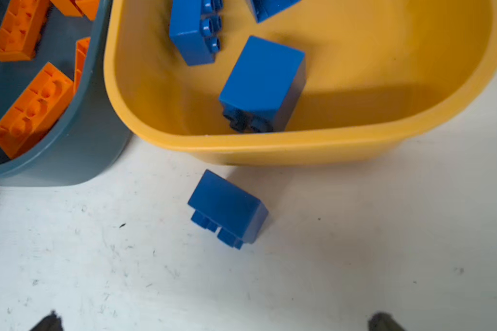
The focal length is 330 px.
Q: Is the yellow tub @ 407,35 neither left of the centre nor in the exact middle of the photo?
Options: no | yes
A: yes
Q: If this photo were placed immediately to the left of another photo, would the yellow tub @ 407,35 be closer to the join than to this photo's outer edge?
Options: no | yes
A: yes
